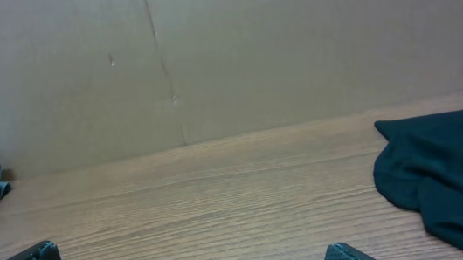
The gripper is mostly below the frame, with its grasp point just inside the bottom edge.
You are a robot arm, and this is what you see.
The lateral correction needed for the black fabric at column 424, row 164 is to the right.
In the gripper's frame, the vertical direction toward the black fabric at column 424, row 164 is down.
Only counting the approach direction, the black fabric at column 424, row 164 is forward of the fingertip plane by 25.1 cm.
